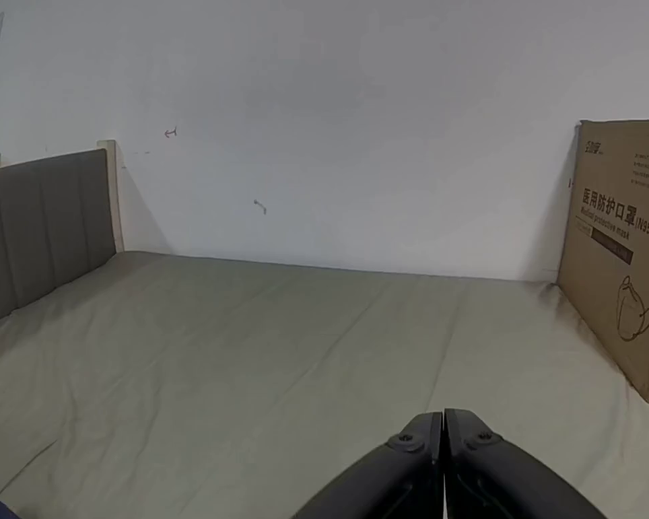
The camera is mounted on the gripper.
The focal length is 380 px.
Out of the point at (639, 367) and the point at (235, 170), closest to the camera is the point at (639, 367).
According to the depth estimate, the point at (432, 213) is 1053 millimeters from the camera.
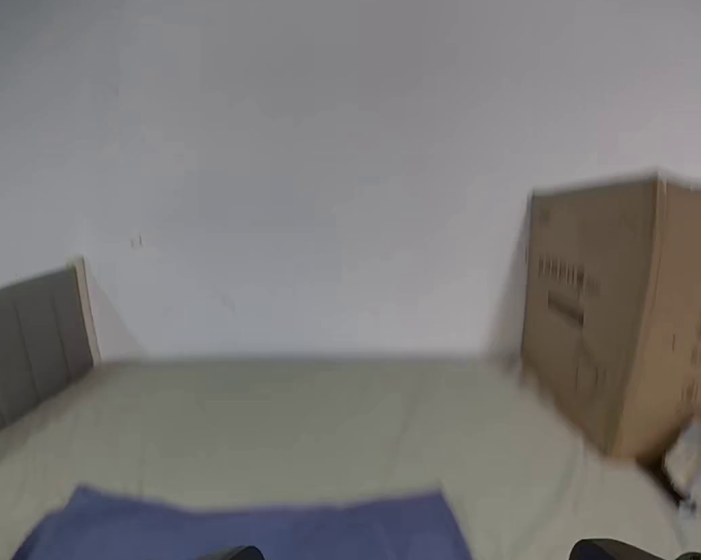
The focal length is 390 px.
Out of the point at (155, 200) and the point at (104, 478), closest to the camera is the point at (104, 478).
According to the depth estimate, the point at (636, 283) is 513 millimeters from the camera.
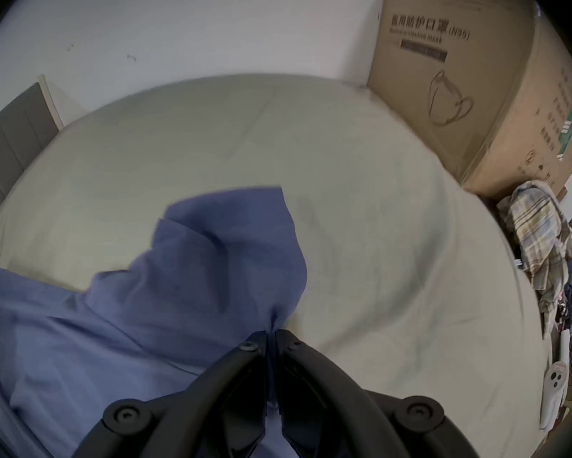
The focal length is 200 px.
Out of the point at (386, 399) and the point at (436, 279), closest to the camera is the point at (386, 399).
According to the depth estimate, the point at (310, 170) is 233 millimeters from the camera.
